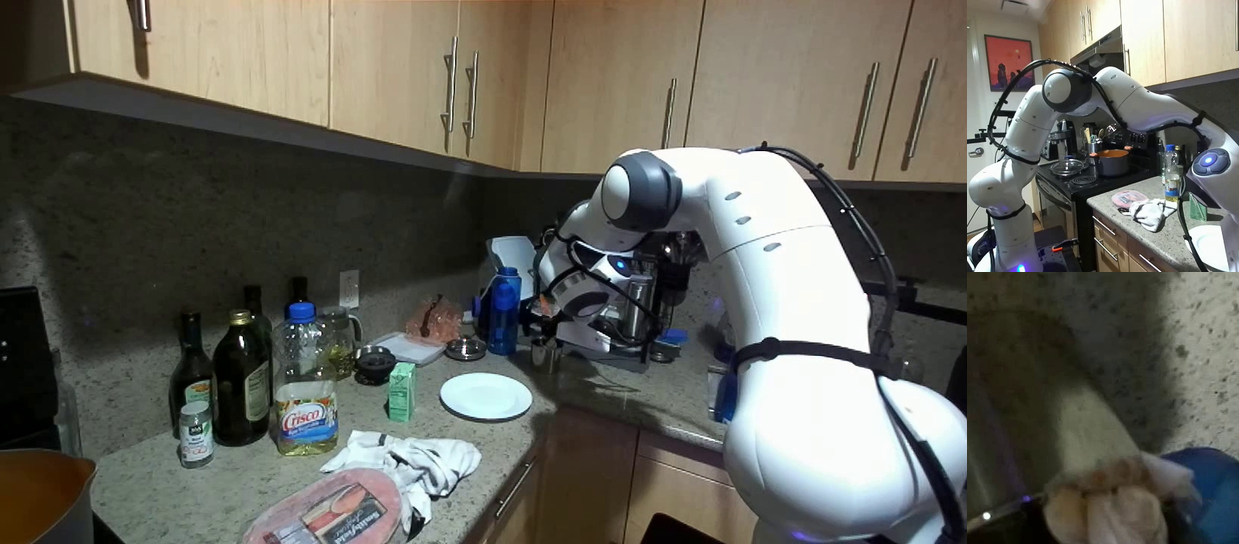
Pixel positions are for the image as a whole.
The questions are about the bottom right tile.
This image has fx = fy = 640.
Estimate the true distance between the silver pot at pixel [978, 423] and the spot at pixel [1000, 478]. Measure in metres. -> 0.021 metres
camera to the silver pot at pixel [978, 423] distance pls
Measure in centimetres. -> 18.0 centimetres
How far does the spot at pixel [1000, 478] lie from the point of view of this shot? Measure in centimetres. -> 16.6 centimetres
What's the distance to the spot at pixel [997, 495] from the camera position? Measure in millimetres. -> 163 millimetres
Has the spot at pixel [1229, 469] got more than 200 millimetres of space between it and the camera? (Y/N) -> Y
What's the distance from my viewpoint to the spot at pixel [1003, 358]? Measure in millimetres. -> 198 millimetres
